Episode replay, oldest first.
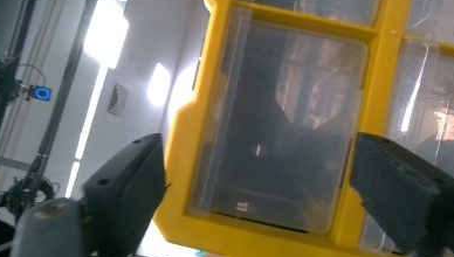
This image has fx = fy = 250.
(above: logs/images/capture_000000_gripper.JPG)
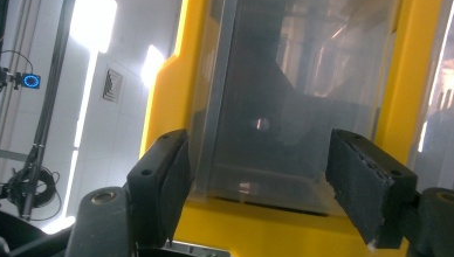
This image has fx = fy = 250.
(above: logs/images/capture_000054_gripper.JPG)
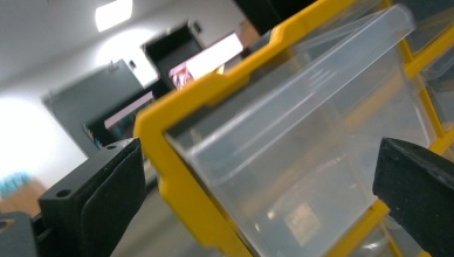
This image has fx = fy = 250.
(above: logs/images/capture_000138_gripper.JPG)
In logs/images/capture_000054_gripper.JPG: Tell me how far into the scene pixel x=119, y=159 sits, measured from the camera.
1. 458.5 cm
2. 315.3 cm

2

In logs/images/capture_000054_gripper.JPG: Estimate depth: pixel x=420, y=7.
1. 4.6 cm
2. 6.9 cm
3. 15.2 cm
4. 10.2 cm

4

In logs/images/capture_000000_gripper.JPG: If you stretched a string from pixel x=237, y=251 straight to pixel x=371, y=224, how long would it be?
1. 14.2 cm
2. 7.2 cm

2

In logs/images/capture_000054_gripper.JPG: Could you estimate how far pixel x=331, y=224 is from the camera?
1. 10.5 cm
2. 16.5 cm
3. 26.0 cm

1

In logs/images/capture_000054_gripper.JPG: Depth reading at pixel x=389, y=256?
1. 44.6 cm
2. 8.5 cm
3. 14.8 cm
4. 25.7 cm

2

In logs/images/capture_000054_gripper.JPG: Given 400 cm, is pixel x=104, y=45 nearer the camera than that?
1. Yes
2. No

1

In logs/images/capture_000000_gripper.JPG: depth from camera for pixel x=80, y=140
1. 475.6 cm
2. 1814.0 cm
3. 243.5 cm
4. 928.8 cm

3

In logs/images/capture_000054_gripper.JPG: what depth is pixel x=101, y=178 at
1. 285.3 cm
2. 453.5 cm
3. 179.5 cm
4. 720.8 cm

1

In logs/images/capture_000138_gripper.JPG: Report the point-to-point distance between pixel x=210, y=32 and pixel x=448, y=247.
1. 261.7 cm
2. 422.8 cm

2

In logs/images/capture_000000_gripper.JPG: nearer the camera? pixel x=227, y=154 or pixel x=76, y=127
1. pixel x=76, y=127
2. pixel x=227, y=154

2

